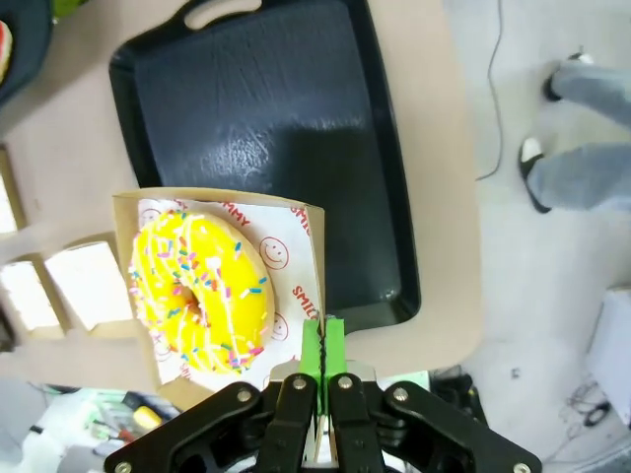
How far does the camera sit from the yellow-iced donut at 202,290, in centimetres?
15.5
Does the paper-lined cardboard box at 297,232 or the surface at 515,314 sit farther from the camera?
surface at 515,314
More than 26 cm between the camera and the surface at 89,169? Reply YES or NO.
YES
How far off is the surface at 79,168 from whoever took this picture, in centimetres?
39.6
Taking depth into account, what's the distance between the surface at 79,168 and the paper-lined cardboard box at 297,232, in centimetres?
40.5
How far away does the black tray at 277,129 sit from the point where this was shot, in centimetres?
36.0
Give me the difference in range between the surface at 546,410 and the surface at 301,449, the first being farther. Answer in centimetres.
152.9
Along the viewing direction, how far away is the surface at 62,371, in centimetres?
55.3
